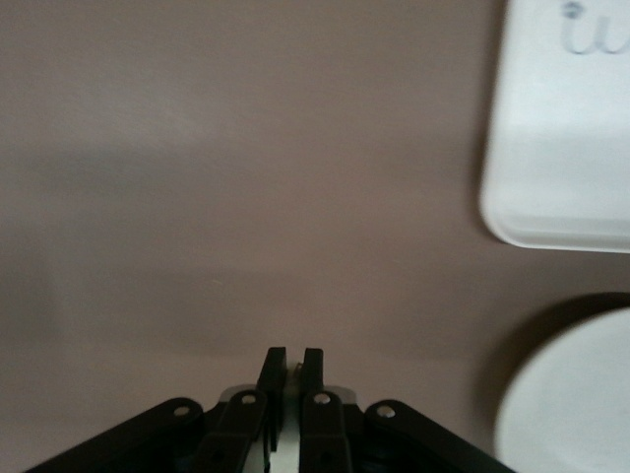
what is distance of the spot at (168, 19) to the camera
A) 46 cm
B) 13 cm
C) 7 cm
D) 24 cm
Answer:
D
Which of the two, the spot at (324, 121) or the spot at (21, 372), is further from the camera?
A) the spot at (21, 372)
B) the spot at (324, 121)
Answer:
A
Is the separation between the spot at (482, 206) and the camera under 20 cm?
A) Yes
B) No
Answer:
B
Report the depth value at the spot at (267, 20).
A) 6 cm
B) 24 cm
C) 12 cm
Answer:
B
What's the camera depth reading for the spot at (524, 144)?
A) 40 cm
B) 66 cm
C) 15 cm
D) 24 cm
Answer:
D
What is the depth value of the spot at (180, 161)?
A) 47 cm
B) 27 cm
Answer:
B
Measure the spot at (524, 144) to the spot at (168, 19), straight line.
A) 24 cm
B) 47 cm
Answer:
A
